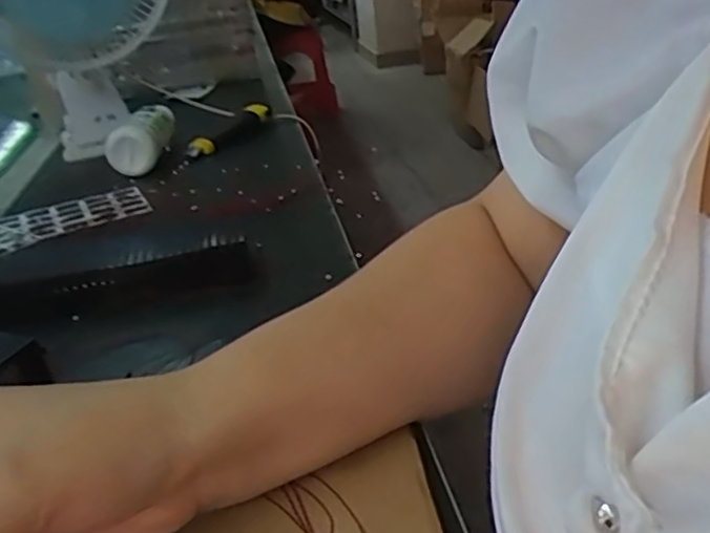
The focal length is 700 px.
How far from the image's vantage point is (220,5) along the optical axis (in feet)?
3.66

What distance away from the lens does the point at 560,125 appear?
0.738 ft

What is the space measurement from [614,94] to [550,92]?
23mm

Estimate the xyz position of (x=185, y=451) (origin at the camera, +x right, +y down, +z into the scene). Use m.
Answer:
(-0.055, 0.060, 0.228)

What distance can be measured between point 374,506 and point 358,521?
0.040 ft

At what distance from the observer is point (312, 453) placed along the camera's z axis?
27.2 centimetres

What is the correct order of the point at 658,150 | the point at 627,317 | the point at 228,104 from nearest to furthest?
the point at 627,317 < the point at 658,150 < the point at 228,104

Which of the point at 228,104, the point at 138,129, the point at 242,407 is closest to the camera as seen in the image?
the point at 242,407

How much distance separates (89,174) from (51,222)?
23.3 centimetres

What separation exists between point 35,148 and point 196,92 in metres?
0.35

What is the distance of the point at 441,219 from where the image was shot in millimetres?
369

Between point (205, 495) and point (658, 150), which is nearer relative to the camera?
point (658, 150)

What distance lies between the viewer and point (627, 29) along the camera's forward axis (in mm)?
213

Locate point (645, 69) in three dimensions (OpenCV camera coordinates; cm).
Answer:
(8.5, -5.8, 20.6)

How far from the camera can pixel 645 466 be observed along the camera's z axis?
126 millimetres

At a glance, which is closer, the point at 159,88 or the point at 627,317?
the point at 627,317

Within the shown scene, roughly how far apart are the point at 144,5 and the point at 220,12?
232 millimetres

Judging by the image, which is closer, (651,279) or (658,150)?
(651,279)

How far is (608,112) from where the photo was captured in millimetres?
213

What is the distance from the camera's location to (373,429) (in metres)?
0.29

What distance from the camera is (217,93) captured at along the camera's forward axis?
1139mm

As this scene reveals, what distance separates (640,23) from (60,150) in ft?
2.56

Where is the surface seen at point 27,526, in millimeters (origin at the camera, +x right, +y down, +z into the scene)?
(-92, 73, 198)
